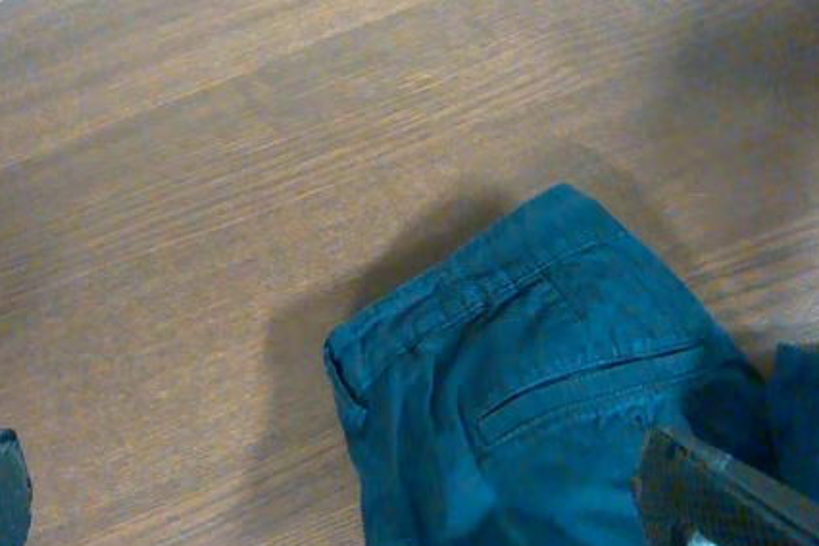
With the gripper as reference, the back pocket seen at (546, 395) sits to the right.
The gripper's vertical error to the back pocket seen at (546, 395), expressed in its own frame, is 129 mm down.
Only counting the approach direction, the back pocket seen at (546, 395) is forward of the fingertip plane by 169 mm.
